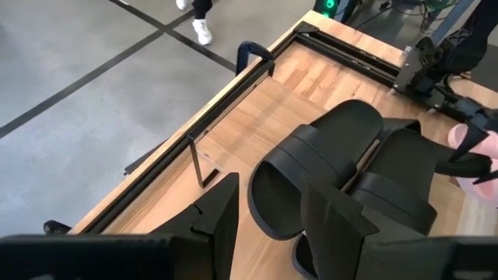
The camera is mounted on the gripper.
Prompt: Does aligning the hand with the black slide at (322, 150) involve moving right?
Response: yes

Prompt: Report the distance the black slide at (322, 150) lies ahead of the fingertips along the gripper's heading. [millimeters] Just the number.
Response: 193

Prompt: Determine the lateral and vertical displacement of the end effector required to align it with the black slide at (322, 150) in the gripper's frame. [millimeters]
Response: right: 78 / down: 60

